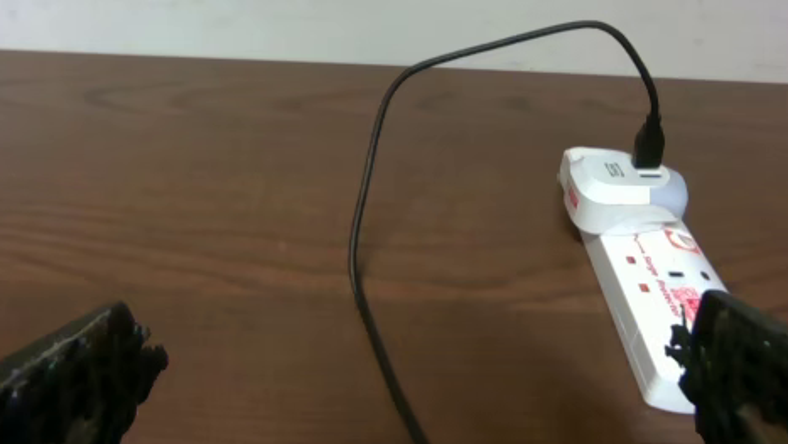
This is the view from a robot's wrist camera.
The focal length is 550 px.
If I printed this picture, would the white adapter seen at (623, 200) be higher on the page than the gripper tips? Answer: yes
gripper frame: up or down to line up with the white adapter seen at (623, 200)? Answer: down
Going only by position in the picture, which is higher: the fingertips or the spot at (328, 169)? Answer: the spot at (328, 169)
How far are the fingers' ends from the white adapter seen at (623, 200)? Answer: 27 centimeters
